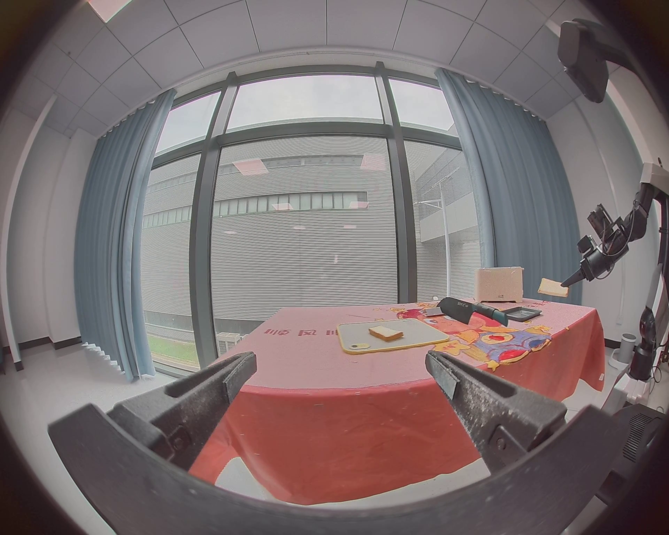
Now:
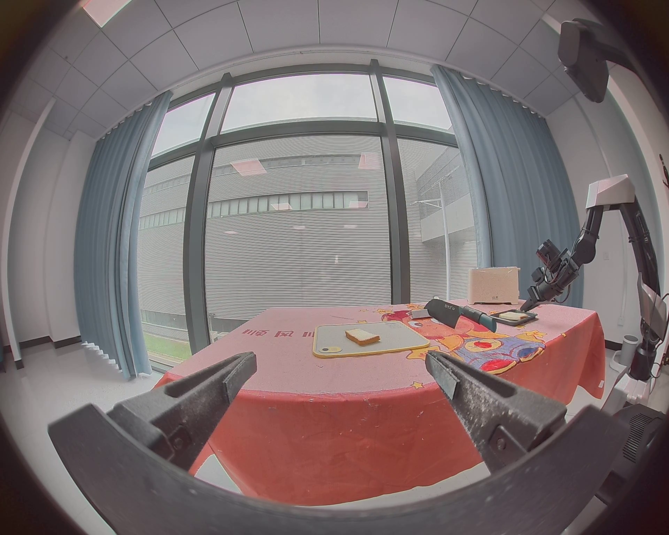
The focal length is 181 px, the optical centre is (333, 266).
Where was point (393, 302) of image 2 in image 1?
[400, 301]
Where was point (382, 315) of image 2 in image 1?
[396, 313]
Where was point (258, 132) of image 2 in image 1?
[264, 131]
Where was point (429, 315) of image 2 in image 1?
[442, 312]
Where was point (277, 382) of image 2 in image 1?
[317, 379]
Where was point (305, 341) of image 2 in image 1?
[330, 339]
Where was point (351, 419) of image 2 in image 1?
[393, 409]
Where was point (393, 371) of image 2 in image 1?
[423, 363]
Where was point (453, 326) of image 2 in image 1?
[466, 322]
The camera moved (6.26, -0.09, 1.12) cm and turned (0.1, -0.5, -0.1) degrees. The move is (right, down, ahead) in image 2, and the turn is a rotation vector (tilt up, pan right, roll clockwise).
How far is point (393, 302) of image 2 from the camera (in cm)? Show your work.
In image 1: (400, 301)
Lens distortion: small
Corrected for the turn = (400, 301) rotated by (-0.1, 0.5, 0.1) degrees = (402, 302)
Parallax in x = 402 − 393 = 9 px, too small to triangulate
Estimated depth ≈ 115.4 cm
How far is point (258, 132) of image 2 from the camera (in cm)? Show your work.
In image 1: (264, 131)
Lens distortion: too large to triangulate
Estimated depth ≈ 117.6 cm
